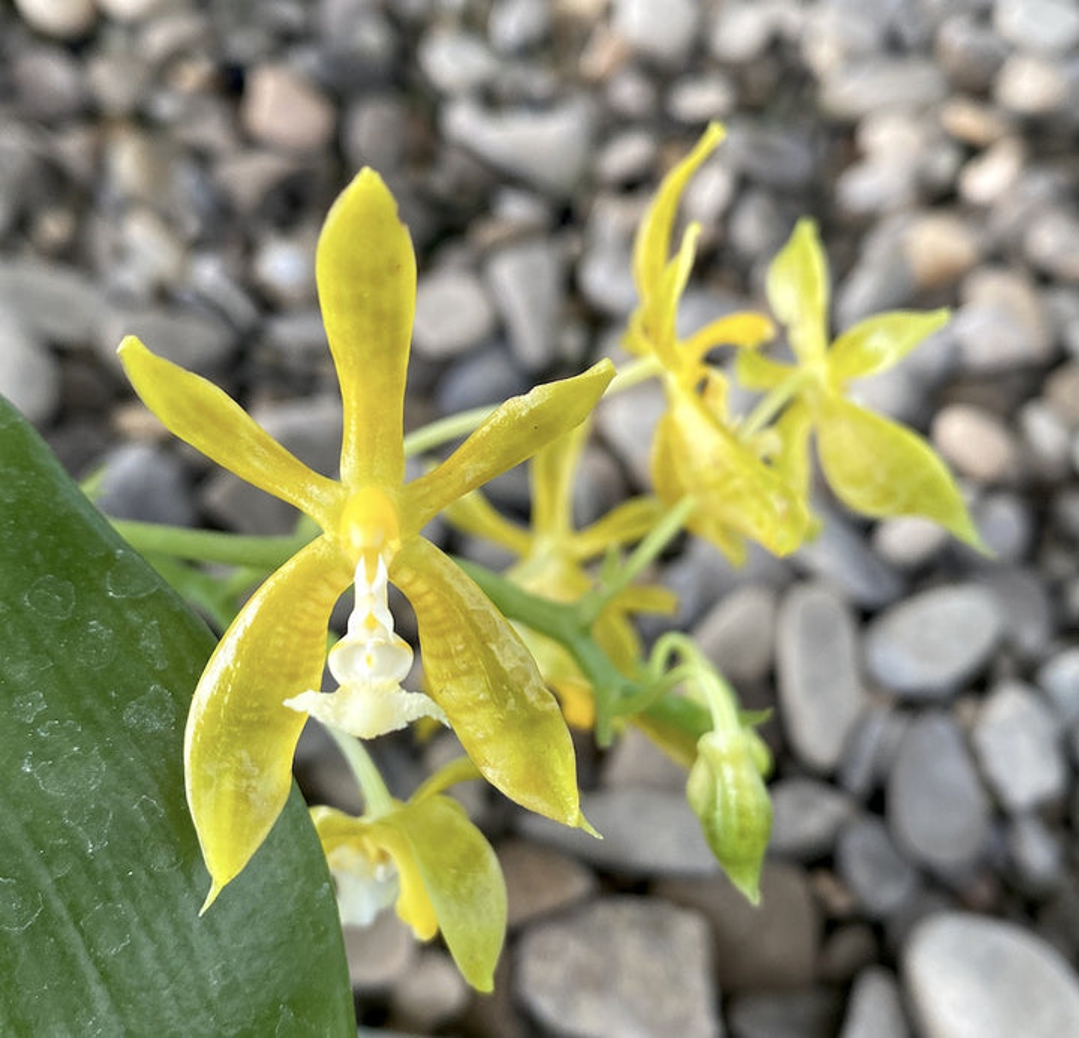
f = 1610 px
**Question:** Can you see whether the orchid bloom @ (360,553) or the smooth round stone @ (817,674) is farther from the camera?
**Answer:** the smooth round stone

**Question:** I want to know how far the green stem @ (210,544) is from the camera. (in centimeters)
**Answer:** 12.7 cm

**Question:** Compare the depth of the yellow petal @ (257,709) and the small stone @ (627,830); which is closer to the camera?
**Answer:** the yellow petal

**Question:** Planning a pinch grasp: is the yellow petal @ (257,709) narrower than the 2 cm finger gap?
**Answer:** yes

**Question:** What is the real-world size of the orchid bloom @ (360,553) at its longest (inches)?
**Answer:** 2.1 in

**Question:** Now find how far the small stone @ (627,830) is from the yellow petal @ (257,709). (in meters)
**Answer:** 0.117 m

